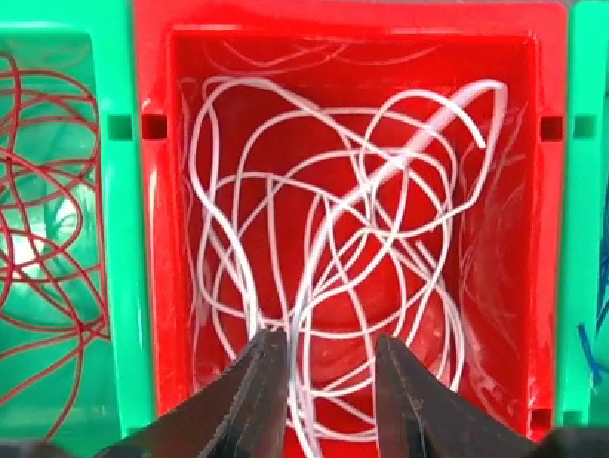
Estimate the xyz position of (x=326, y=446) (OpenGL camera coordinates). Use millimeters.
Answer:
(9, -86, -225)

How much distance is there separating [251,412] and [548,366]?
11.5cm

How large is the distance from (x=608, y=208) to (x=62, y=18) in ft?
0.702

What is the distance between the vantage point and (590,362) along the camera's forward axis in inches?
6.54

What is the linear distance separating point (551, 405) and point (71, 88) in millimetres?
201

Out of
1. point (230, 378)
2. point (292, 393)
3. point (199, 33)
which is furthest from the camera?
point (292, 393)

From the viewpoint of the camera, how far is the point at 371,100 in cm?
23.2

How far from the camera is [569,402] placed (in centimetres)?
16.9

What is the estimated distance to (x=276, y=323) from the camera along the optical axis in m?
0.237

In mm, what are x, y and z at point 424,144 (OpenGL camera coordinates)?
(48, 33, -232)

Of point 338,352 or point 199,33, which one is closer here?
point 199,33

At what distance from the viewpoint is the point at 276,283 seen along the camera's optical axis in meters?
0.240

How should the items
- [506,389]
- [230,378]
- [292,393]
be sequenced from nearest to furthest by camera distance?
[230,378] < [506,389] < [292,393]

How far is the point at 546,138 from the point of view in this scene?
16.5 centimetres

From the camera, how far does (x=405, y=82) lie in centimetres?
22.0

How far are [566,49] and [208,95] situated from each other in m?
0.112

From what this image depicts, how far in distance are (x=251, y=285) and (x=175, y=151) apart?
0.247 ft

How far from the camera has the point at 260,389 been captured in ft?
0.333

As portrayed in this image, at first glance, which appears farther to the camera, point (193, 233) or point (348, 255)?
point (348, 255)

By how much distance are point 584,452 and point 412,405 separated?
0.061 metres

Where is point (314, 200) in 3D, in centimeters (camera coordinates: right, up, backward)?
(0.4, 1.1, -23.7)

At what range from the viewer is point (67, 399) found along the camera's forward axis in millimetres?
244

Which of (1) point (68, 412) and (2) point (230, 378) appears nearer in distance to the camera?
(2) point (230, 378)
